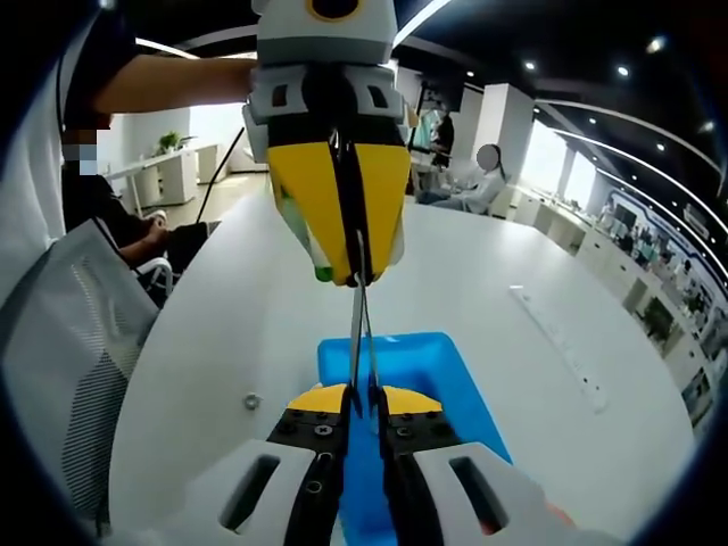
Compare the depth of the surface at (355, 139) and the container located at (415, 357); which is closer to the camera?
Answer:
the surface at (355, 139)
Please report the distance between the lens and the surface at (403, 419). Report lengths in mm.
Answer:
77 mm
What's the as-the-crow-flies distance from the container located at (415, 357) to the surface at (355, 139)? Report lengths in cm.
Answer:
19.8 cm
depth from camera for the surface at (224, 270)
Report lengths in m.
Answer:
0.325 m
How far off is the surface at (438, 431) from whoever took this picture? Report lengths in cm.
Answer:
6.8 cm
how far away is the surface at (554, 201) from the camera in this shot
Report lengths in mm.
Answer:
2339 mm
